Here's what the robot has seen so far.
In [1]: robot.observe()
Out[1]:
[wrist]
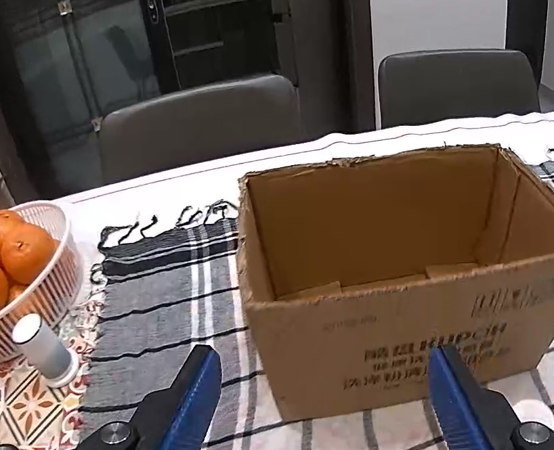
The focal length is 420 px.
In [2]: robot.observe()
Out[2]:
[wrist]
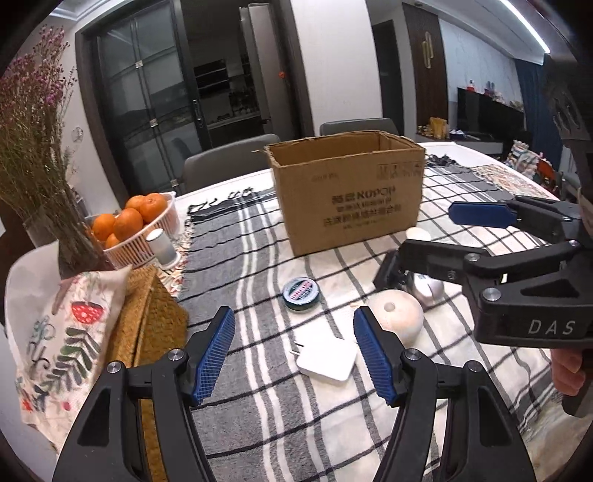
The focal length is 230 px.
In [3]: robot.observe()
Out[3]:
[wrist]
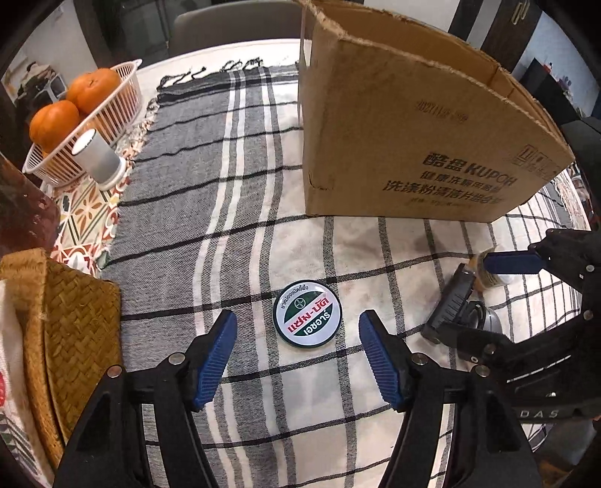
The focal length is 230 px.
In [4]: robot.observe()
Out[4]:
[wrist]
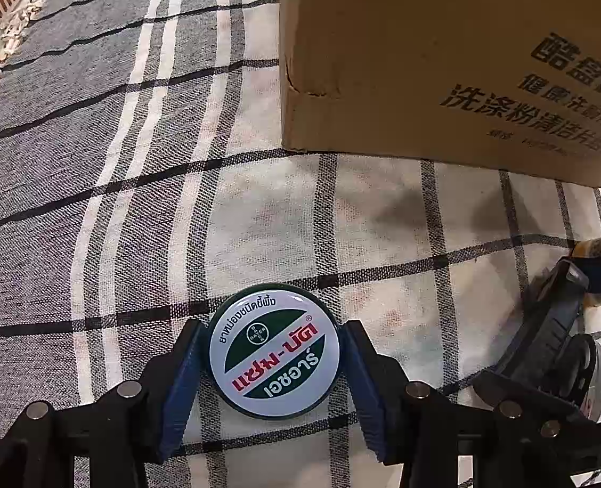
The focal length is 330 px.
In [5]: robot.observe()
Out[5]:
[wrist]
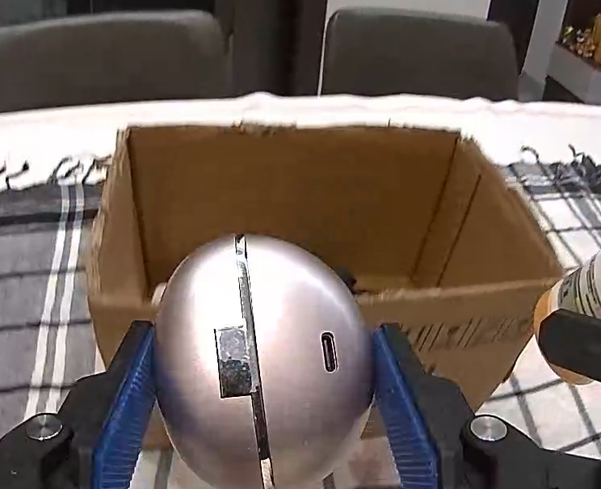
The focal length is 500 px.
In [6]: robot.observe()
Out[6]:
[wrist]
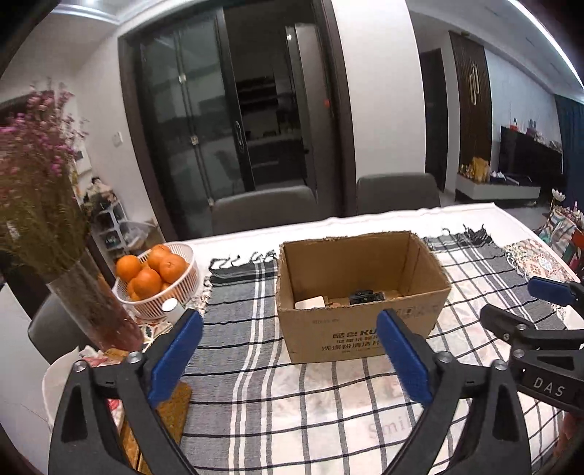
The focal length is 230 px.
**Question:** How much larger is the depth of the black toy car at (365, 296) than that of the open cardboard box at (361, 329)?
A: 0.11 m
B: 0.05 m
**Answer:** A

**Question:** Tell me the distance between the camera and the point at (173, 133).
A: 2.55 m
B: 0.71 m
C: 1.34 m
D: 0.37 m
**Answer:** C

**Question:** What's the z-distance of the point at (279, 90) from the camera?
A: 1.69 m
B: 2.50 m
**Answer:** A

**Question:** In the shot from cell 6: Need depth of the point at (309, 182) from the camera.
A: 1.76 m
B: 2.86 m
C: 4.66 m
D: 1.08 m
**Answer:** A

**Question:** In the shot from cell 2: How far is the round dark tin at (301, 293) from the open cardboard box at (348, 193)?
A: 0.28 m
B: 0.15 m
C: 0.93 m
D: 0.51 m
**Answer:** B

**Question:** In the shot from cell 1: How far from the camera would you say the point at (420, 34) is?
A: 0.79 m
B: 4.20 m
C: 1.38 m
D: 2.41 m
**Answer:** C

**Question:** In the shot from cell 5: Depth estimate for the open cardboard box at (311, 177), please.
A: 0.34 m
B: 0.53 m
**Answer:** A

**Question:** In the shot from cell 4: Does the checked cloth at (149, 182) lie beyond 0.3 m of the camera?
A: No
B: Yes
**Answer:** A

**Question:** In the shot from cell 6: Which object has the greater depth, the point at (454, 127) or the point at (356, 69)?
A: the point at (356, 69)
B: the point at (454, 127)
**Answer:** B

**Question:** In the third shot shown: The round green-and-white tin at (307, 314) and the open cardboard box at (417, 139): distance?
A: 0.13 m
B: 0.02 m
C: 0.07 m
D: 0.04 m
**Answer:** A

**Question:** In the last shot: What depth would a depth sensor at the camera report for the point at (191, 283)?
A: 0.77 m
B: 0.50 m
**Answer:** B

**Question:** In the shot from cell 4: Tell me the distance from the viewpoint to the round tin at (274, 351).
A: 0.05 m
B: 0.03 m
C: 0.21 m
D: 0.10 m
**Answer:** D

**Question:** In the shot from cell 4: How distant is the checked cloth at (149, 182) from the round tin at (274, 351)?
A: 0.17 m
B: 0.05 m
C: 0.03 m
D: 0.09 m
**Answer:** D

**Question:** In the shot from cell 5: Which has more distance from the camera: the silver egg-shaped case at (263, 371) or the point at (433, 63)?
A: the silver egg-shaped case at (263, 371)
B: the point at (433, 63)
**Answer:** B

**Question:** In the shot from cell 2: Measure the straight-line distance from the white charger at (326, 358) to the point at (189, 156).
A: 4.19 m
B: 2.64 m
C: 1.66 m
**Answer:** C

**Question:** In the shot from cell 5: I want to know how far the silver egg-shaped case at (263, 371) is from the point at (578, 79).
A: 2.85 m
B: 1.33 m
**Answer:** A

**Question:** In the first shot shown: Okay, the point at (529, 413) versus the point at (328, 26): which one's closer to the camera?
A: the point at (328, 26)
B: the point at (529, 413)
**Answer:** B

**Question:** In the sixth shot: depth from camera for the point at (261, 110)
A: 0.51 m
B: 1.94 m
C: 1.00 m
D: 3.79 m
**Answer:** B

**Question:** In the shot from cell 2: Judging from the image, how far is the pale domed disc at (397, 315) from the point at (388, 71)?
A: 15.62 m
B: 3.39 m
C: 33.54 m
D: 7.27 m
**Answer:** B

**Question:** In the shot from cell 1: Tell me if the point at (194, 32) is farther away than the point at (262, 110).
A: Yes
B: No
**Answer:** A

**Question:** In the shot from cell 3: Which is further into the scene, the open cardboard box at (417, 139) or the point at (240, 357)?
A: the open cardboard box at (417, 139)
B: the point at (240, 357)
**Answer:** B

